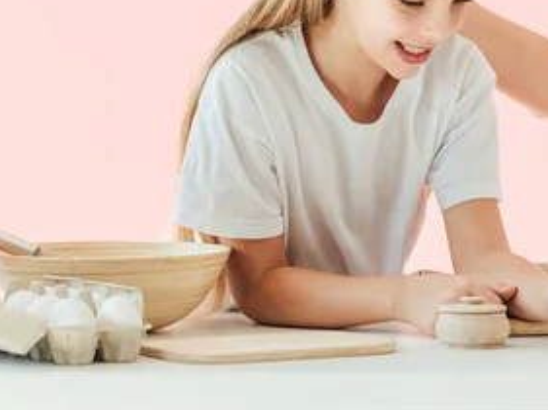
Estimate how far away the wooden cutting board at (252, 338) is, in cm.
235.8
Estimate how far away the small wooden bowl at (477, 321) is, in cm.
239.4
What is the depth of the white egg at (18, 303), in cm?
232.4
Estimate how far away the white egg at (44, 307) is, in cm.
230.4
